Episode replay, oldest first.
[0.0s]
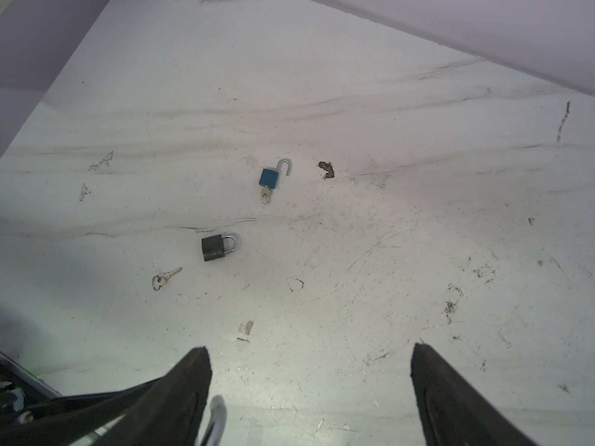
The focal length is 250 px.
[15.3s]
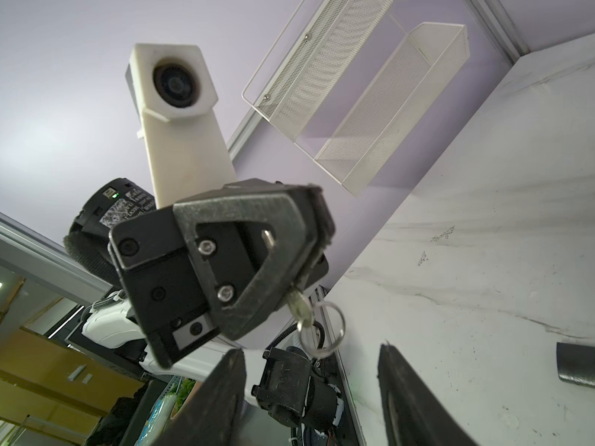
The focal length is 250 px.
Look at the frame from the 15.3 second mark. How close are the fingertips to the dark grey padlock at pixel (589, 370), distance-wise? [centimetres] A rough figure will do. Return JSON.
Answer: {"answer_cm": 29}
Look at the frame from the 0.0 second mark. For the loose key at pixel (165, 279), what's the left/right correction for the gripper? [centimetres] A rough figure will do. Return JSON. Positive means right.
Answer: {"right_cm": -21}
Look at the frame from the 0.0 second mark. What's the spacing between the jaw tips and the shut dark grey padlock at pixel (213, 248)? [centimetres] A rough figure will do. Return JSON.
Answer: {"answer_cm": 30}
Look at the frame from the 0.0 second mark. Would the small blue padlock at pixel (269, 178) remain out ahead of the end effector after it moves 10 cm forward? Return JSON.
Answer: {"answer": true}
